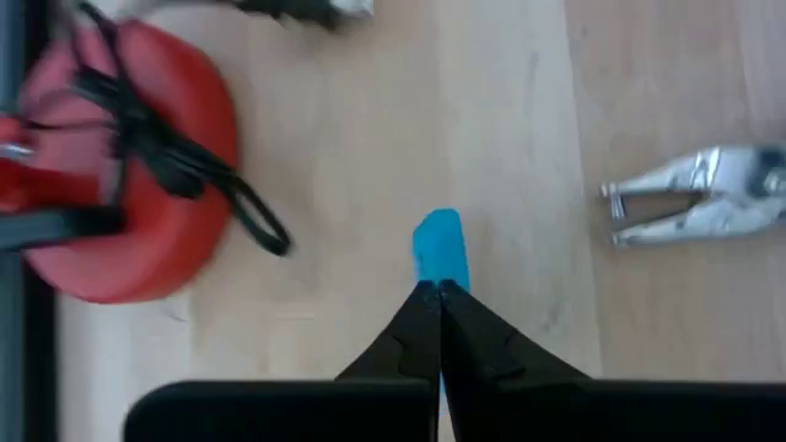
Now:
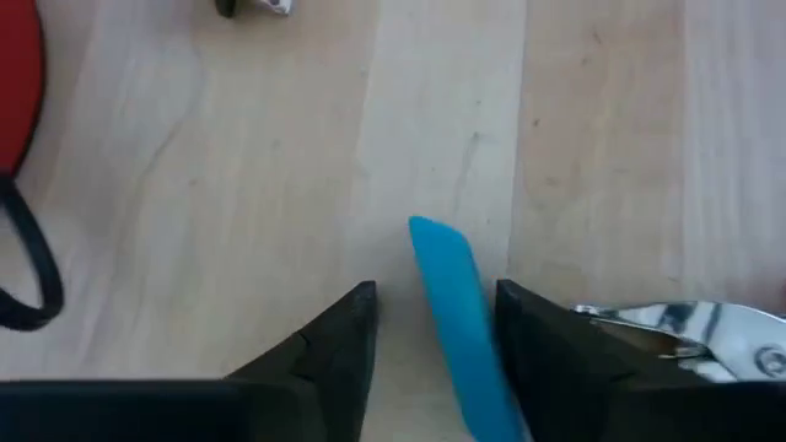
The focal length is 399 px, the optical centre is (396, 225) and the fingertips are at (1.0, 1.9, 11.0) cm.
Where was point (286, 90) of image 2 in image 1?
[384, 72]
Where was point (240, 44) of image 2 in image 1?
[345, 51]
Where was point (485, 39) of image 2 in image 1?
out of view
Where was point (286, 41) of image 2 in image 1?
[376, 38]
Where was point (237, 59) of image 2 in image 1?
[346, 61]
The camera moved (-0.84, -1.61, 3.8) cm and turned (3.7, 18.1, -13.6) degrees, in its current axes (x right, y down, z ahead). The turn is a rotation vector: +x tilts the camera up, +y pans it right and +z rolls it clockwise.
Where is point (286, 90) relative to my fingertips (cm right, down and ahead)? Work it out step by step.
Same point in image 1: (384, 72)
Lens distortion: small
With the camera's turn undone = (384, 72) rotated by (-3.7, -18.1, 13.6) degrees = (291, 81)
Disparity in y = 81 − 90 = -9 px, too small to triangulate
Depth by eye ≈ 11.4 cm
Right of the camera = (x − centre x) × depth / focal length = (286 − 396) × 11.4 / 399 = -3.1 cm
Down from the camera = (y − centre y) × depth / focal length = (90 − 225) × 11.4 / 399 = -3.9 cm
Offset = (right, down, depth) − fingertips = (-3.1, -3.9, 11.4) − (1.0, 1.9, 11.0) = (-4.1, -5.8, 0.4) cm
Would closing now pinch that exact spot? no
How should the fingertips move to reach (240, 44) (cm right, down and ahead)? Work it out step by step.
Same point in image 1: (345, 51)
Lens distortion: small, but there's too little parallax to triangulate reliably
Depth by eye ≈ 11.6 cm
Right of the camera = (x − centre x) × depth / focal length = (240 − 396) × 11.6 / 399 = -4.5 cm
Down from the camera = (y − centre y) × depth / focal length = (44 − 225) × 11.6 / 399 = -5.3 cm
Offset = (right, down, depth) − fingertips = (-4.5, -5.3, 11.6) − (1.0, 1.9, 11.0) = (-5.5, -7.2, 0.6) cm
Would closing now pinch that exact spot? no
